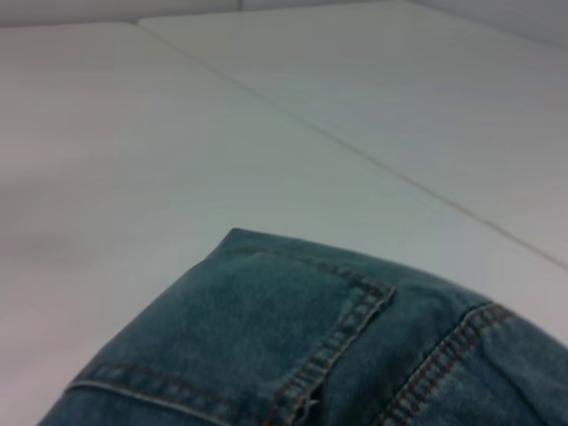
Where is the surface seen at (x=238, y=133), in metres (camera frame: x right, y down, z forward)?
(-0.047, -0.074, 0.495)

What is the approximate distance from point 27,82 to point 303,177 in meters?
0.31

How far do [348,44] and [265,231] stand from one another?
528mm

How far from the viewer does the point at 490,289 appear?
33.7cm

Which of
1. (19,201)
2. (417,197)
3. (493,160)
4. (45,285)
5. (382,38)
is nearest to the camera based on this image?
(45,285)

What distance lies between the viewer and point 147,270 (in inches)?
12.48

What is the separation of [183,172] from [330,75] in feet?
1.04

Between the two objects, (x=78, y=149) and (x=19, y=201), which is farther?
(x=78, y=149)

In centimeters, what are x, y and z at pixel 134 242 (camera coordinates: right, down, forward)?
(-9.7, 1.8, 33.9)

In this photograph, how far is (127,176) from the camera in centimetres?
40.6

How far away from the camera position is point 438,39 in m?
0.91

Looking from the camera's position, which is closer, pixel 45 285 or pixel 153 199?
pixel 45 285

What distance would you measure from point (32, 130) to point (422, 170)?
1.096ft

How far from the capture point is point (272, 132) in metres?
0.51

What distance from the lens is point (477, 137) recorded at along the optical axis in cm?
55.4

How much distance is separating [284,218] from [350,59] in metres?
0.43

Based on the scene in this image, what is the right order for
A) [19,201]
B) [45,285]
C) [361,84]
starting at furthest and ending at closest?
[361,84]
[19,201]
[45,285]

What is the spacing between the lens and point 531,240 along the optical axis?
1.289 feet

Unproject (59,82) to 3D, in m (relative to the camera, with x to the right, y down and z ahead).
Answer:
(-0.233, -0.132, 0.548)

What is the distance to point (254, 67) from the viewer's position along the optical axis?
0.67m

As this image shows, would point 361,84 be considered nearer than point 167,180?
No

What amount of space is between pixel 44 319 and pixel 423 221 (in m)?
0.26

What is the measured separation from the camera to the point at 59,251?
323 millimetres
